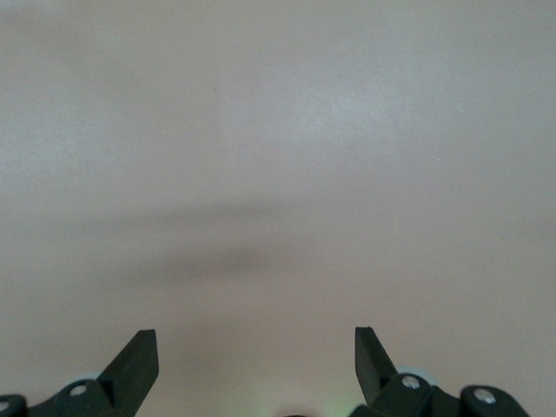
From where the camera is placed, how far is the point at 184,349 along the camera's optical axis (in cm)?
68.6

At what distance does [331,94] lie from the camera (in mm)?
597

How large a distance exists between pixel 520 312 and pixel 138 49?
0.874 meters

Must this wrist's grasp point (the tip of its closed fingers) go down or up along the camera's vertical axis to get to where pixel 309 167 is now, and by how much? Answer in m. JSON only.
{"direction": "up", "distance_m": 0.138}

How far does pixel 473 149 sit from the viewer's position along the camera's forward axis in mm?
605

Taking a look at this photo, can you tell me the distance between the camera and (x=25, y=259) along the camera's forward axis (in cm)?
66.5

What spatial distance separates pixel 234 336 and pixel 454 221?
48.2 cm

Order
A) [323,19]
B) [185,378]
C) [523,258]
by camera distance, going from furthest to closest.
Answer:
[185,378]
[523,258]
[323,19]

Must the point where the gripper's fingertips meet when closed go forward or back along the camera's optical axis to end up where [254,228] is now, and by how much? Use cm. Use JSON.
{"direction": "forward", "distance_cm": 47.7}

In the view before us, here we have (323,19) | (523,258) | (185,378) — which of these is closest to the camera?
(323,19)

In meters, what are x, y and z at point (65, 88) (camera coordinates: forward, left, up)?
(0.610, 0.393, 0.223)

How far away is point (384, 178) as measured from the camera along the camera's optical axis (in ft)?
2.028

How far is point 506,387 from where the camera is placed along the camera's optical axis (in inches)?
26.70

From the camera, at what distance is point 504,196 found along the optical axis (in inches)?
24.27

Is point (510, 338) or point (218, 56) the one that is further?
point (510, 338)

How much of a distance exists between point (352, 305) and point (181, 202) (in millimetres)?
386

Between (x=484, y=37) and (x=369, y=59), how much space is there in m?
0.198

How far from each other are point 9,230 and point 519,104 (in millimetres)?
986

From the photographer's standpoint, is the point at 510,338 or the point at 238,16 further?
the point at 510,338

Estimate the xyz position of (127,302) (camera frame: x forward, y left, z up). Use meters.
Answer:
(0.674, 0.308, -0.187)

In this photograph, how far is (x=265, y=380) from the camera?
692 mm

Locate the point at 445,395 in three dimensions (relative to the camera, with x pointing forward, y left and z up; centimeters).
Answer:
(10.6, -5.3, -5.9)

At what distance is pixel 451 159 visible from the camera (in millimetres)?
609

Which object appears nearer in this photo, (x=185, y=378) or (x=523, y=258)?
(x=523, y=258)

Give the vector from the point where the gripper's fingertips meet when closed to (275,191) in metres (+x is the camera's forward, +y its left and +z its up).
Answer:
(0.464, -0.003, 0.094)

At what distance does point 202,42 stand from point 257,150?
0.212 metres

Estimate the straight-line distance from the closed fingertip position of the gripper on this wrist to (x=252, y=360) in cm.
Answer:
58.0
